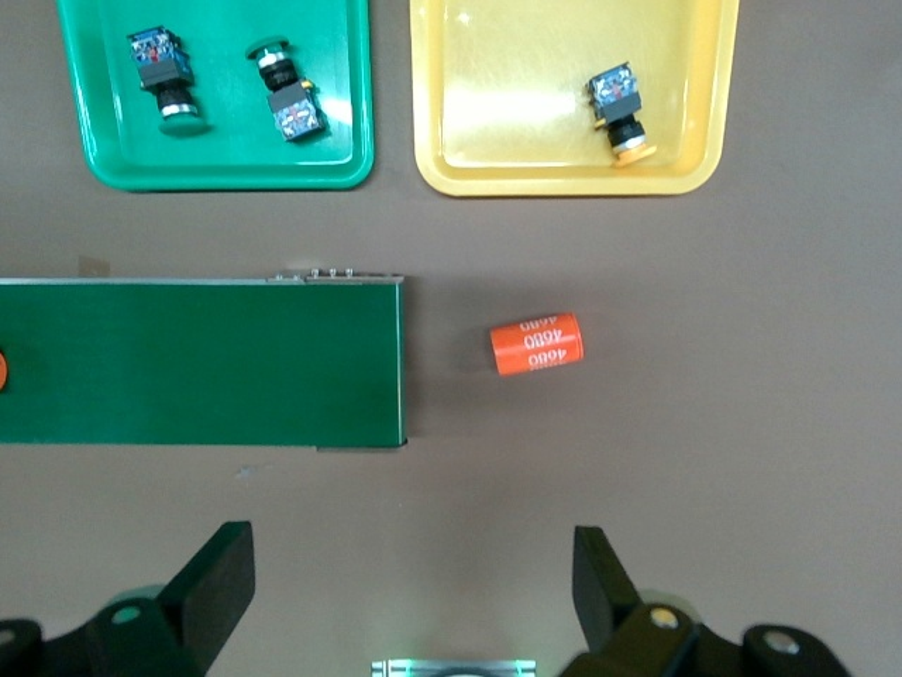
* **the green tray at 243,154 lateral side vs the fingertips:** Left
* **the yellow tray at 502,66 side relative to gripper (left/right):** Right
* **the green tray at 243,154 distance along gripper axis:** 35.8 cm
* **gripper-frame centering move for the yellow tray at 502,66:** Right: 5.6 cm, up: 26.1 cm
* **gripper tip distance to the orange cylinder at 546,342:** 35.8 cm
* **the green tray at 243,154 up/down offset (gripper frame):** Up: 19.0 cm
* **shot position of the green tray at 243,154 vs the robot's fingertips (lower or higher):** Higher
